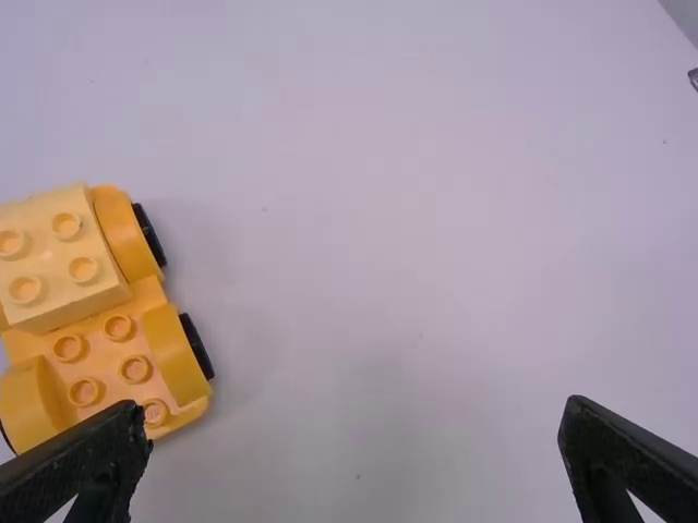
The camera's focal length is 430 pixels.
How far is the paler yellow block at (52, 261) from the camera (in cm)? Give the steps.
Actual span ≈ 4.3 cm
Edge pixels: (31, 197), (73, 322)
Span in the image = sqrt((73 - 31)^2 + (322 - 197)^2) = 132 px
Depth = focal length * actual span / span in the image = 430 * 4.3 / 132 = 14.0 cm
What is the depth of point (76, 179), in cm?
18.1
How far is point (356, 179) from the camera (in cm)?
21.2
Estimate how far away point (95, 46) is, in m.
0.203
